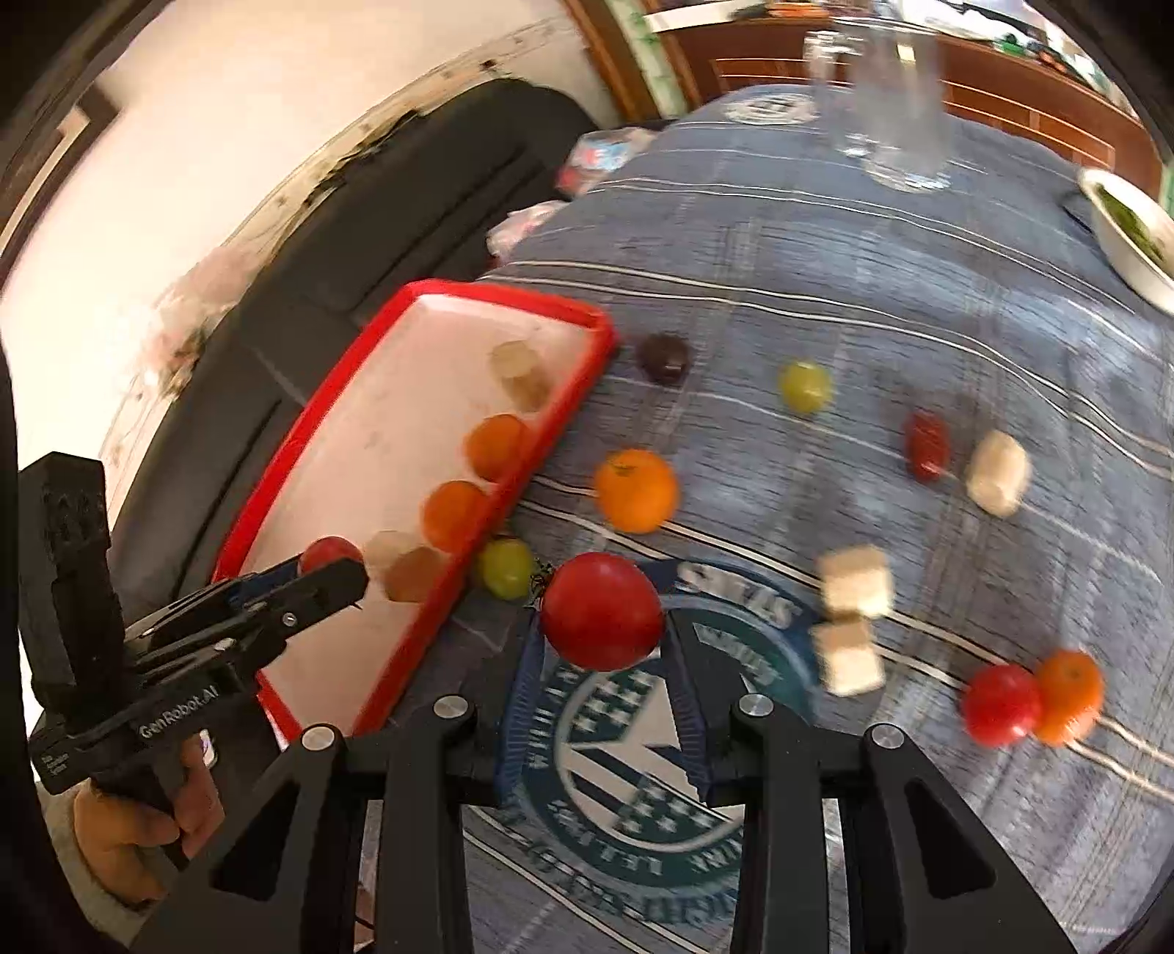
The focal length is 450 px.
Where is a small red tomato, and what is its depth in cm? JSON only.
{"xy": [601, 617], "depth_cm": 10.9}
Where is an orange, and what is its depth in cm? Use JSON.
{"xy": [637, 494], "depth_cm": 18.1}
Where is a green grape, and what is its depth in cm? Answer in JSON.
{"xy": [507, 564], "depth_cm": 19.8}
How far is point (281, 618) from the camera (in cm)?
12.9
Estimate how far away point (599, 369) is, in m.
0.24
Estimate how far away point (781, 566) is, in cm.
16.9
